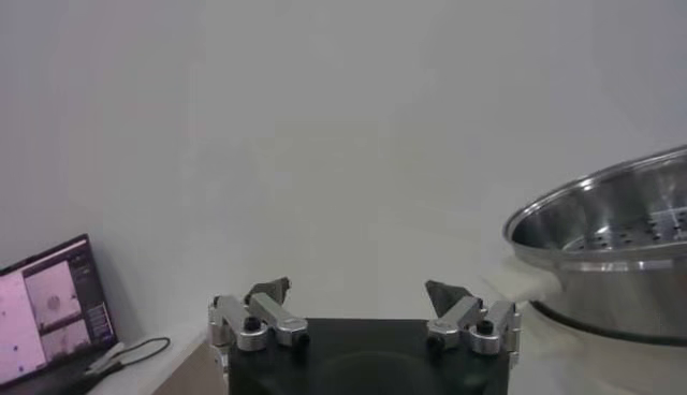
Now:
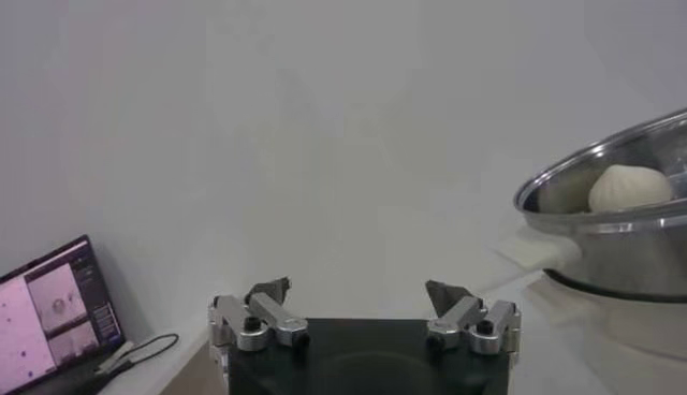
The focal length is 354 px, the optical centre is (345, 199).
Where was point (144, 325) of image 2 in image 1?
[137, 327]
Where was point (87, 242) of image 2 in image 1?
[86, 240]
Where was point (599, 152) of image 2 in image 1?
[587, 186]
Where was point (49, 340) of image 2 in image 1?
[42, 336]
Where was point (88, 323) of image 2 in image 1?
[82, 321]
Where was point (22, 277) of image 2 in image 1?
[19, 272]
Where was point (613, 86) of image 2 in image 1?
[609, 118]
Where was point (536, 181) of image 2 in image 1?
[525, 211]
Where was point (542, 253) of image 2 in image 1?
[525, 285]
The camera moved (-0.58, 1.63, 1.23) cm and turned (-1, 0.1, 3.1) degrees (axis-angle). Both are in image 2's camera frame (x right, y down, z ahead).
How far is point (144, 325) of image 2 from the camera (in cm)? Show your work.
In image 1: (137, 327)
Lens distortion: small
Corrected for the turn = (137, 327) rotated by (1, -0.1, -3.1) degrees = (145, 331)
Shift in y = 331 - 325 = 6 px, too small to triangulate
Estimated depth: about 77.5 cm
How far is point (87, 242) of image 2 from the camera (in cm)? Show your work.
In image 1: (86, 240)
Lens distortion: small
Corrected for the turn = (86, 240) rotated by (1, -0.1, -3.1) degrees = (88, 248)
Shift in y = 248 - 242 = 6 px, too small to triangulate
Estimated depth: about 74.2 cm
